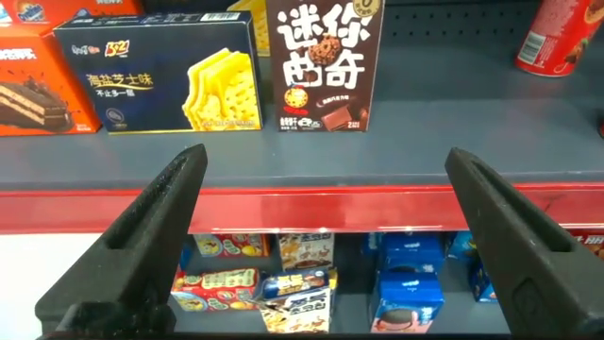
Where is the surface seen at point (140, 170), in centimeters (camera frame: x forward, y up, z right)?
(27.3, 0.2, -14.0)

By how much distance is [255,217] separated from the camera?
260mm

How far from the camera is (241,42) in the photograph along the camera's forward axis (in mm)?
253

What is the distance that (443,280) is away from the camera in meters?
0.62

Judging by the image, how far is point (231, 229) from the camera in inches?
10.38

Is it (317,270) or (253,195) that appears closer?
(253,195)

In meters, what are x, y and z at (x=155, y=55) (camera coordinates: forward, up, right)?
(0.259, 0.098, -0.121)

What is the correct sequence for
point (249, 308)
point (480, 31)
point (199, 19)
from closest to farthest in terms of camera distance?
1. point (199, 19)
2. point (480, 31)
3. point (249, 308)

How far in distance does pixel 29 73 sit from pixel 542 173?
446 millimetres

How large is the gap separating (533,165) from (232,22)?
0.920 feet

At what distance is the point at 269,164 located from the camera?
0.27 m

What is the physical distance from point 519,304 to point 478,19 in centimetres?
48.5

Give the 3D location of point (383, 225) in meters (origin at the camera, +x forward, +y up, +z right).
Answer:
(0.263, -0.044, 0.070)

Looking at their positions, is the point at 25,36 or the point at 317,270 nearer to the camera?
the point at 25,36

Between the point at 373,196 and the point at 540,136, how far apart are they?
18.8 cm

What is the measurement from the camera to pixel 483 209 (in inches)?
3.79

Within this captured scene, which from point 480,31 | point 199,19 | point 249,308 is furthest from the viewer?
point 249,308

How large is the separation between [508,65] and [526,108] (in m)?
0.10

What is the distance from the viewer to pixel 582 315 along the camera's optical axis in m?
0.06

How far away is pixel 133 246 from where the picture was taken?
78 millimetres

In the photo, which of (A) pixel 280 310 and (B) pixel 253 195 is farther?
(A) pixel 280 310

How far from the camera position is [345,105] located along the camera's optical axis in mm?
286

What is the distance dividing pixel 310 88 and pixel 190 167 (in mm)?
191
